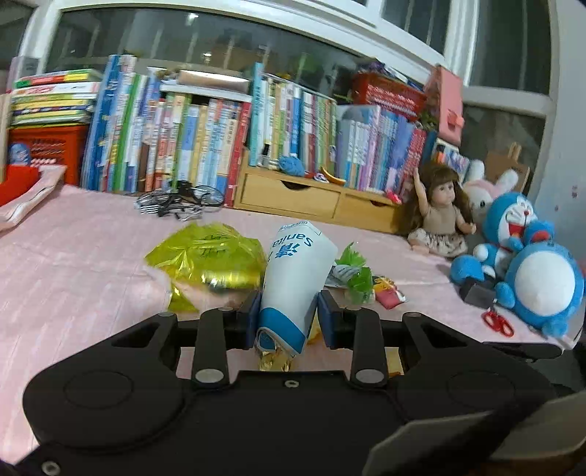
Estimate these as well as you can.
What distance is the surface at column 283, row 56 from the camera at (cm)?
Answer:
About 74.4cm.
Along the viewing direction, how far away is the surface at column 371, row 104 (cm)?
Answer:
About 64.7cm.
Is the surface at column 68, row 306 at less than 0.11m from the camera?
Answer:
No.
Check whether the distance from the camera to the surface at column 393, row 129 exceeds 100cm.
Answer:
No.
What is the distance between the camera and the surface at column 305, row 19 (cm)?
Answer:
About 61.8cm.
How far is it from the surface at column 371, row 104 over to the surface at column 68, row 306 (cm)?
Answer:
About 74.2cm.
